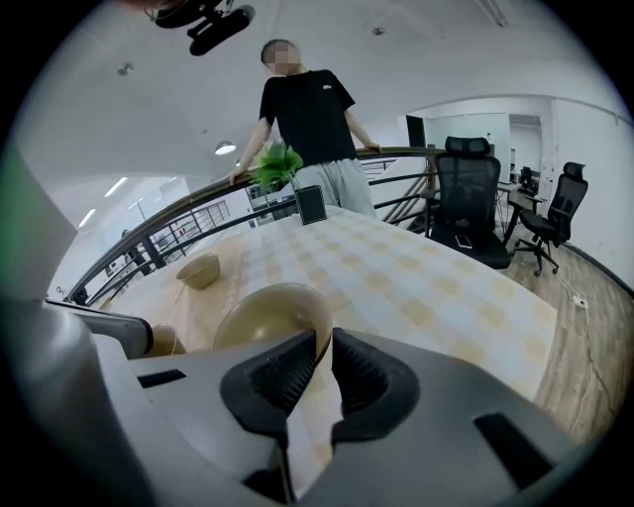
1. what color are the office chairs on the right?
The office chairs are black.
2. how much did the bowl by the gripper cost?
Can't tell the bowl's price from a photo.
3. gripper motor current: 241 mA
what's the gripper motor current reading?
The gripper motor current reads 241 mA.
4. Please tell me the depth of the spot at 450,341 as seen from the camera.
Roughly 11.2 cm.
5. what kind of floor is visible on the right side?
It looks like a wood-grain floor.
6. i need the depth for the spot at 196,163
About 319.8 cm.
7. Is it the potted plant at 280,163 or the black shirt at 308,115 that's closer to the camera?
The potted plant is closer.
